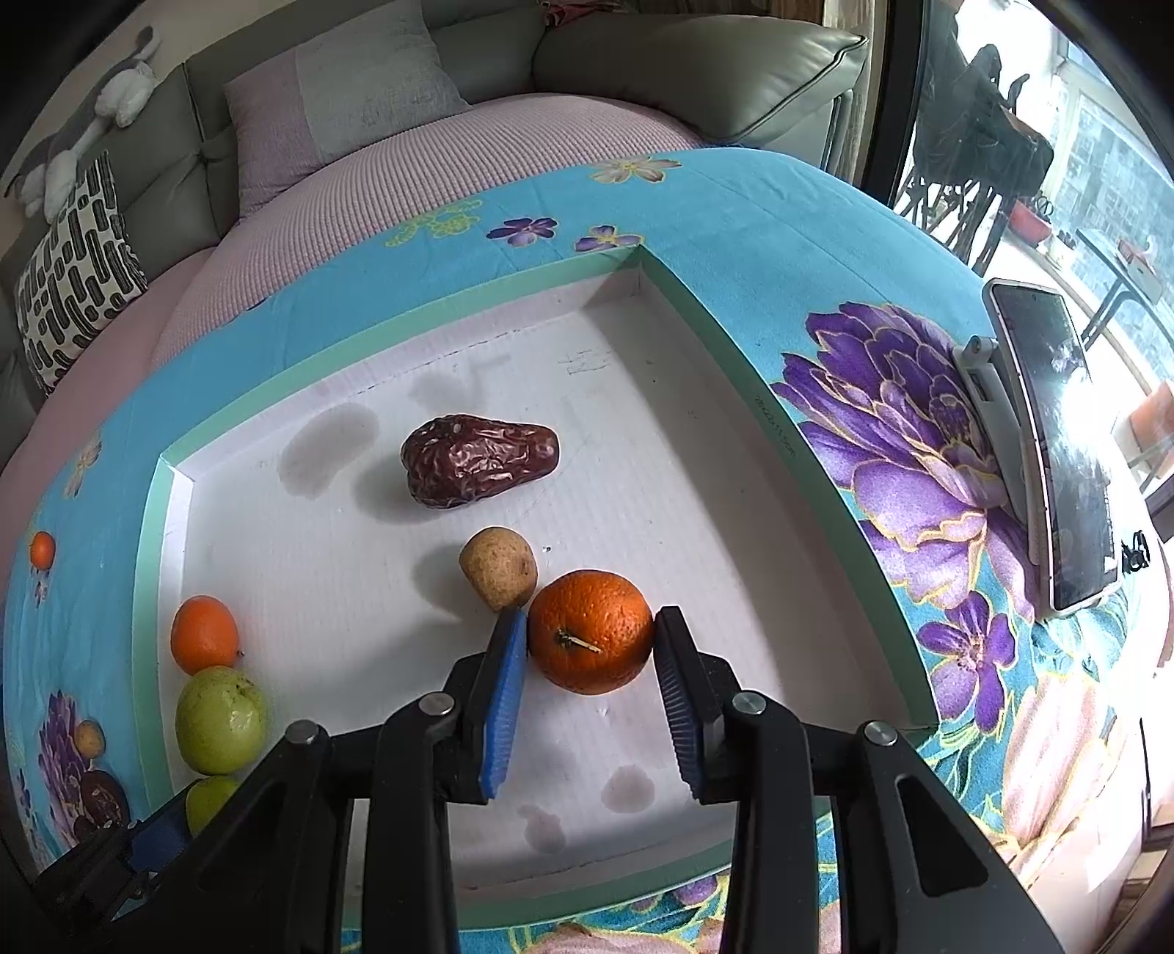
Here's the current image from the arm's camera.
If the arm carries something sideways from the green fruit at x=221, y=707 to the red date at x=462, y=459, which direction does it move across the picture, left or right?
Right
If I want a cropped picture showing the orange at x=588, y=627 without the green fruit at x=221, y=707, should I cut from the right or left side?
Left
Rejecting the object shown higher in the frame, which of the red date or the green fruit at x=221, y=707 would be chosen?
The green fruit
